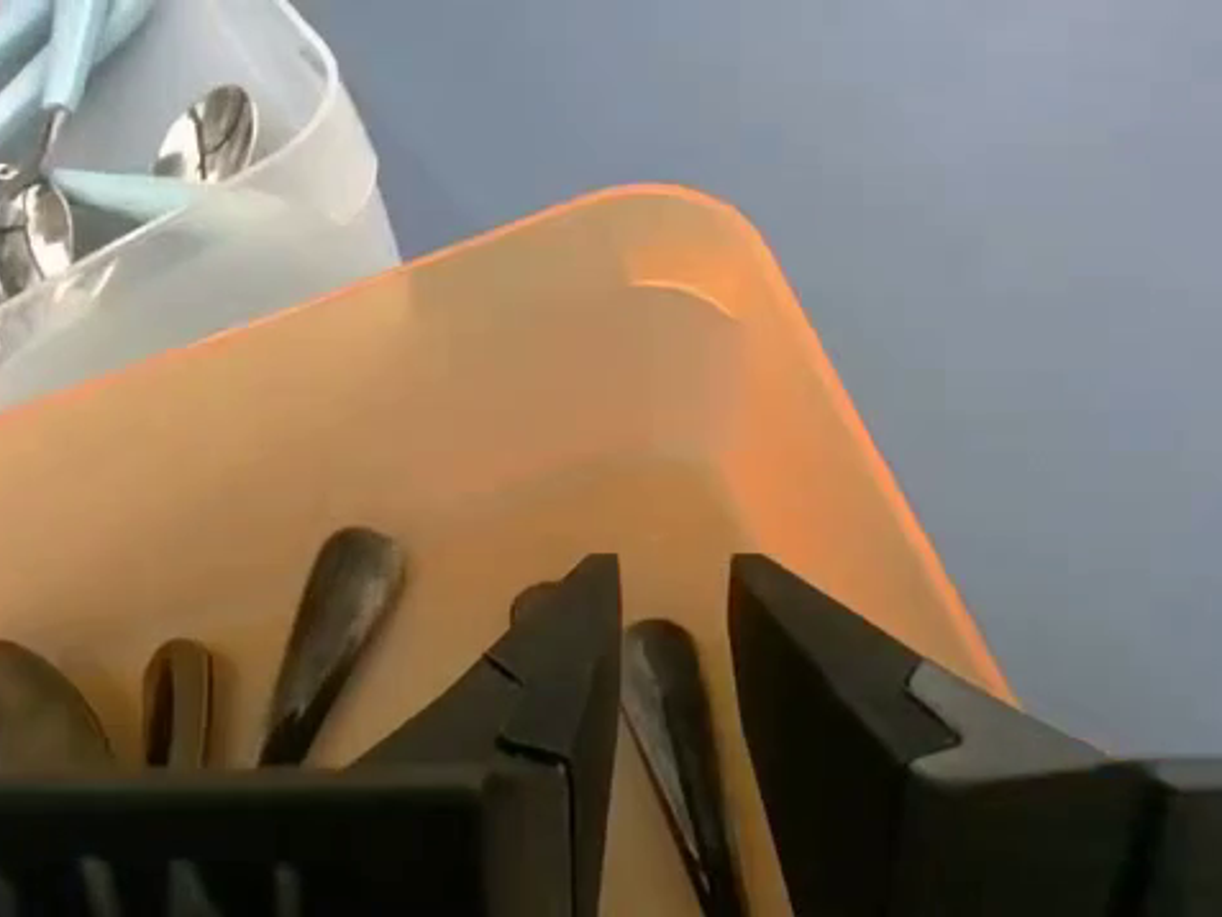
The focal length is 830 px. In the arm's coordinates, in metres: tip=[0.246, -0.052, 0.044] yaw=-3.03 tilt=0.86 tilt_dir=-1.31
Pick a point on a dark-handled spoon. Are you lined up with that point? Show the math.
Dark-handled spoon: at (664, 700)
Where the gripper would land if lowered vertically: (717, 675)
Error right in the picture ≈ -0.010 m
Error up in the picture ≈ -0.004 m
Picture right, in the arm's axes = (cos(yaw), sin(yaw)) = (cos(-3.03), sin(-3.03)) = (-0.994, -0.111)
Picture up, in the arm's axes = (-sin(yaw), cos(yaw)) = (0.111, -0.994)
Move = error right * picture right + error up * picture up = -0.010 * (-0.994, -0.111) + (-0.004) * (0.111, -0.994) = (0.009, 0.005) m
Goal = tip + move = (0.246, -0.052) + (0.009, 0.005) = (0.255, -0.047) m
Distance to move = sqrt(0.009^2 + 0.005^2) = 0.010 m
Lined up (within 0.02 m)? 0.010 < 0.02, so yes
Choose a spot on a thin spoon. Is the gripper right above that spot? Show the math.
Thin spoon: at (6, 715)
Where the gripper would land if lowered vertically: (717, 675)
Error right in the picture ≈ -0.117 m
Error up in the picture ≈ -0.008 m
Picture right, in the arm's axes = (cos(yaw), sin(yaw)) = (cos(-3.03), sin(-3.03)) = (-0.994, -0.111)
Picture up, in the arm's axes = (-sin(yaw), cos(yaw)) = (0.111, -0.994)
Move = error right * picture right + error up * picture up = -0.117 * (-0.994, -0.111) + (-0.008) * (0.111, -0.994) = (0.115, 0.021) m
Goal = tip + move = (0.246, -0.052) + (0.115, 0.021) = (0.361, -0.031) m
Distance to move = sqrt(0.115^2 + 0.021^2) = 0.117 m
Lined up (within 0.02 m)? 0.117 >= 0.02, so no
